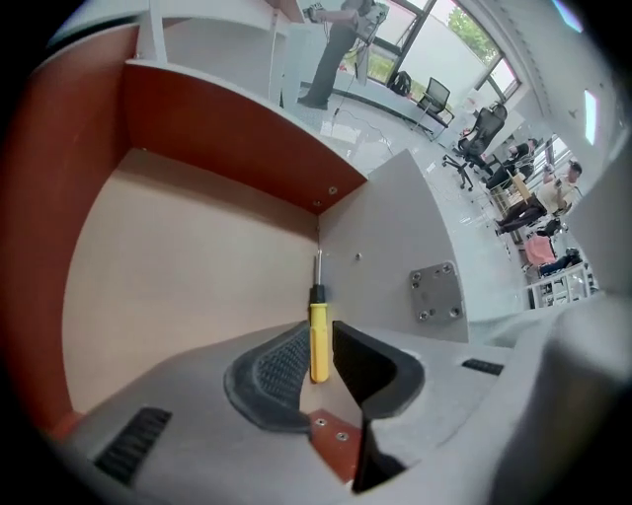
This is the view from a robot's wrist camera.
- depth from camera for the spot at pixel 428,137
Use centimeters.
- Depth: 220.7 cm.
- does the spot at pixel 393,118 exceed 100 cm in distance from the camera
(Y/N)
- Y.
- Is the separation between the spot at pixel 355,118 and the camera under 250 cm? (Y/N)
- Y.
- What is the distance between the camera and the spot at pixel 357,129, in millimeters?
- The camera is 1292 mm from the spot at pixel 357,129.
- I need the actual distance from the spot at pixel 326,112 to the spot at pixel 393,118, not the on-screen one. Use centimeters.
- It's about 157.0 cm.
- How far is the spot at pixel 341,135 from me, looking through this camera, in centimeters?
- The depth is 113.2 cm.
